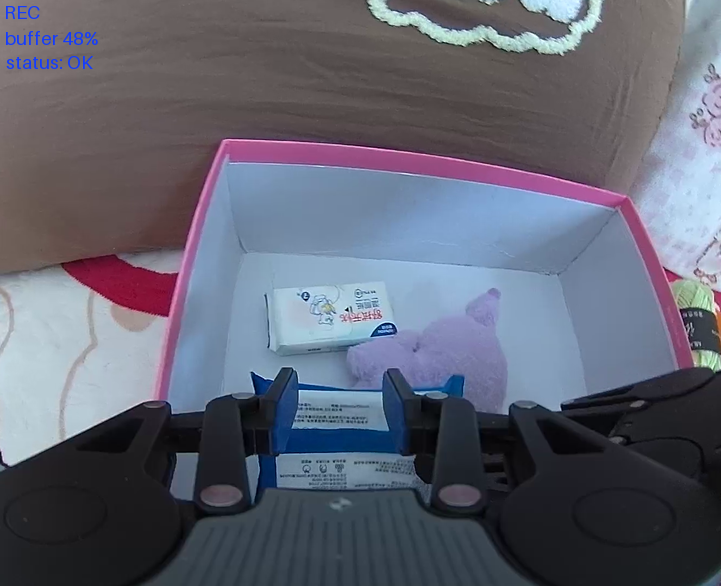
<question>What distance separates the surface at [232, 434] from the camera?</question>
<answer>3.2 inches.</answer>
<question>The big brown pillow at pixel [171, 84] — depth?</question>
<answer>7.6 inches.</answer>
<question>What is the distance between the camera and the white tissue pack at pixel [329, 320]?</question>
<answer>10.1 inches.</answer>
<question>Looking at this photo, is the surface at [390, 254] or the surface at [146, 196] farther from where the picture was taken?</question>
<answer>The surface at [390, 254].</answer>
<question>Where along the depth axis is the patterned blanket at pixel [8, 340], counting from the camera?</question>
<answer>8.6 inches.</answer>
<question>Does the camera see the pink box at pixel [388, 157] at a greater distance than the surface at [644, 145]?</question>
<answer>No.</answer>
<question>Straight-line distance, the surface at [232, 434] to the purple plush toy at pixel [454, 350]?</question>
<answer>7.1 inches.</answer>
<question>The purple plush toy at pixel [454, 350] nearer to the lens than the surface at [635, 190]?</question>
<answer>Yes.</answer>
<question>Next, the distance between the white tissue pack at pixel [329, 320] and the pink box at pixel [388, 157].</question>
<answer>4.2 inches.</answer>
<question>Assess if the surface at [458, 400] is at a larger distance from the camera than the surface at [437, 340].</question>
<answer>No.</answer>
